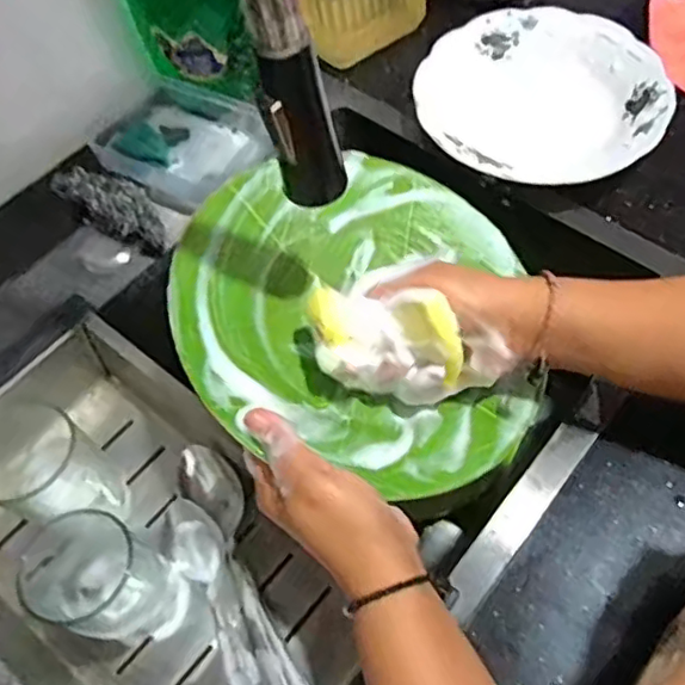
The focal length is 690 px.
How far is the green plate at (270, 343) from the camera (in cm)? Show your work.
Opposite edges: (169, 270), (524, 270)
Physical size ≈ 23.4 cm
Apparent size = 524 − 169 = 355 px
Depth = focal length × physical size ÷ apparent size = 690 × 23.4 ÷ 355 = 45.5 cm
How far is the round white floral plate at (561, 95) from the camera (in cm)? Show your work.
Opposite edges: (412, 97), (677, 97)
Physical size ≈ 22.5 cm
Apparent size = 677 − 412 = 265 px
Depth = focal length × physical size ÷ apparent size = 690 × 22.5 ÷ 265 = 58.6 cm
